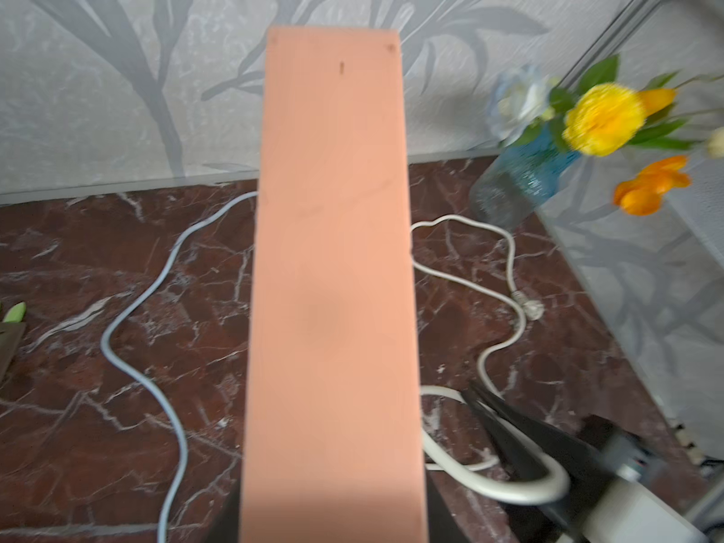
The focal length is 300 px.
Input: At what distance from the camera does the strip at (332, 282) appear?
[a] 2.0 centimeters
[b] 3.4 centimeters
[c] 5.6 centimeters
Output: c
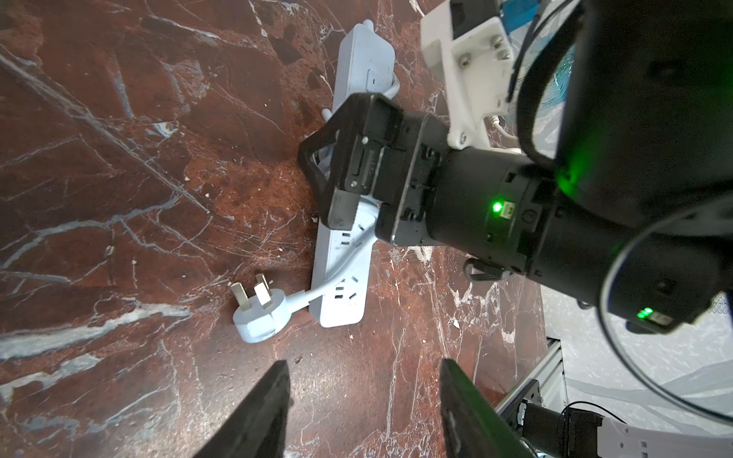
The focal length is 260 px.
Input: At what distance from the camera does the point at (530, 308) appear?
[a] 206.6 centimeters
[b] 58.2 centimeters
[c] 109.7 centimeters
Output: b
